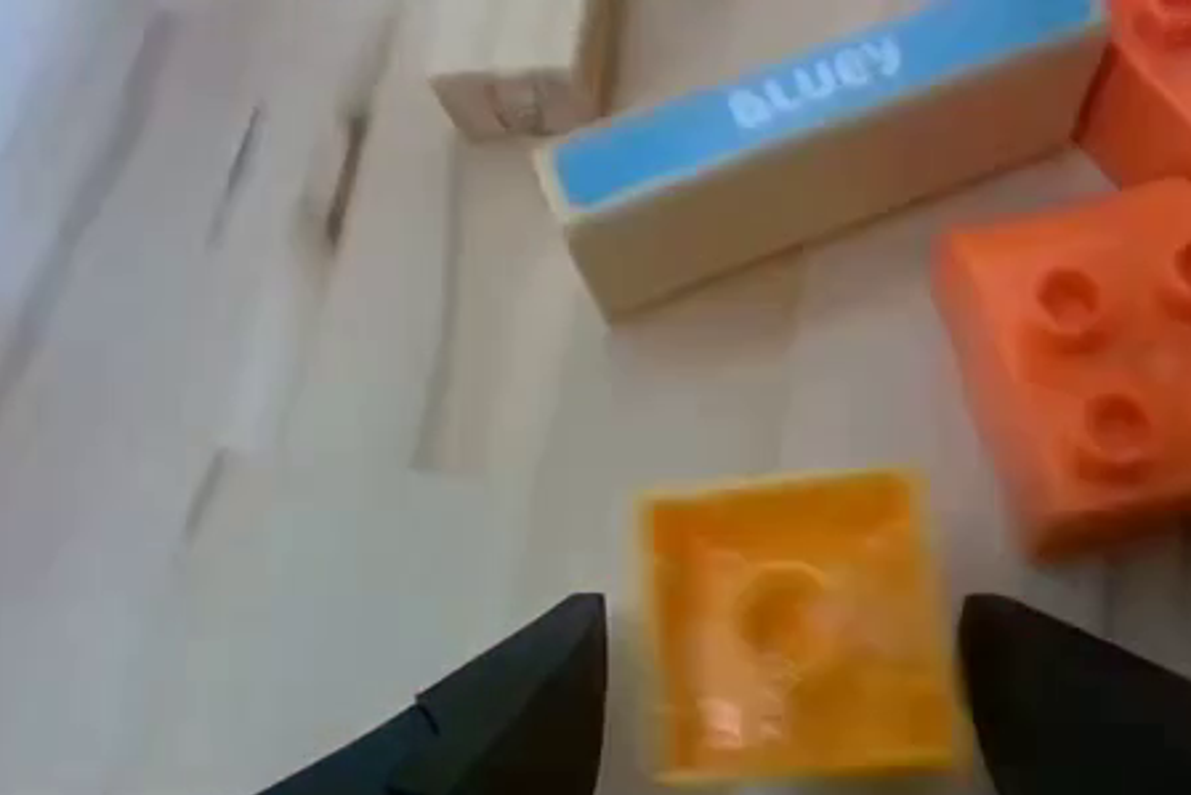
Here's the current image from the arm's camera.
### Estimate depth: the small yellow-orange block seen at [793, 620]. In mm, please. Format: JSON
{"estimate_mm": 91}

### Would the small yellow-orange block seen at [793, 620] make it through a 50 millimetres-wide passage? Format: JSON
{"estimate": true}

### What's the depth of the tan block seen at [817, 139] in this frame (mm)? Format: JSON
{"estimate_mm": 110}

